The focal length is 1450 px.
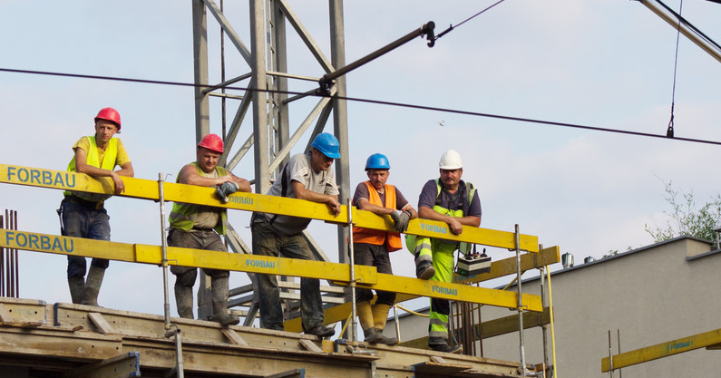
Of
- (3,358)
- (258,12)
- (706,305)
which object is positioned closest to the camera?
(3,358)

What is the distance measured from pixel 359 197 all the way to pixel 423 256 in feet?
2.98

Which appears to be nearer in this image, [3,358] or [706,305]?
[3,358]

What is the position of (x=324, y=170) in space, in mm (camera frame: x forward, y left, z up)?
(15039, 375, 187)

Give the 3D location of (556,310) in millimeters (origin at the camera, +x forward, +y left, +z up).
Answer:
(34094, -4568, -2838)

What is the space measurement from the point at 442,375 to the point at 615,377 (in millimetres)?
19438

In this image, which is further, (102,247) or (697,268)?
(697,268)

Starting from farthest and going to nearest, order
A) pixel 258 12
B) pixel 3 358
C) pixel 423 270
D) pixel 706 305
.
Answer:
pixel 706 305
pixel 258 12
pixel 423 270
pixel 3 358

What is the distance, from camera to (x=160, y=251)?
1305 cm

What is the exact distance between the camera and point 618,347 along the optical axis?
31664mm

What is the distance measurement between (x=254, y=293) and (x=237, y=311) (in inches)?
70.0

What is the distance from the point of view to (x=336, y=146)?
14.9 metres

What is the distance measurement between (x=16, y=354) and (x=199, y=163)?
10.2ft

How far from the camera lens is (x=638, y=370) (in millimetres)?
32189

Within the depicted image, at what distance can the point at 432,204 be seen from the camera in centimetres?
1571

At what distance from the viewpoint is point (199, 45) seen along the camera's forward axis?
2039 cm

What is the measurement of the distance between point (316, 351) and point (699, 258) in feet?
62.1

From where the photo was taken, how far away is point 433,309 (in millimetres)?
15744

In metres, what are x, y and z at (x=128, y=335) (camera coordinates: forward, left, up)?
(12.47, 2.00, -1.27)

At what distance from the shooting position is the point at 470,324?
2026 centimetres

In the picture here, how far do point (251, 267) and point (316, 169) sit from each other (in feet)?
5.46

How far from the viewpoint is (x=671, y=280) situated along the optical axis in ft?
104

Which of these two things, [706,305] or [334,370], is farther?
[706,305]
